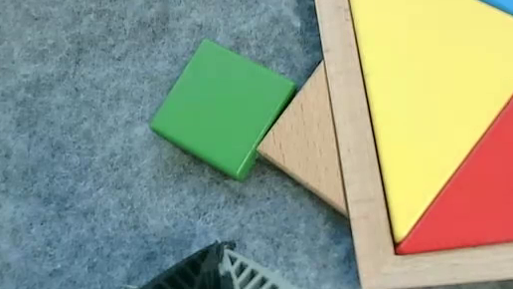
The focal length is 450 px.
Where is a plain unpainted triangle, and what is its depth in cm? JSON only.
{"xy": [308, 140], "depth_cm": 13.8}
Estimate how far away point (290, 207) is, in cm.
14.5
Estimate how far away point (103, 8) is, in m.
0.178
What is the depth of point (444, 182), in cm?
12.3
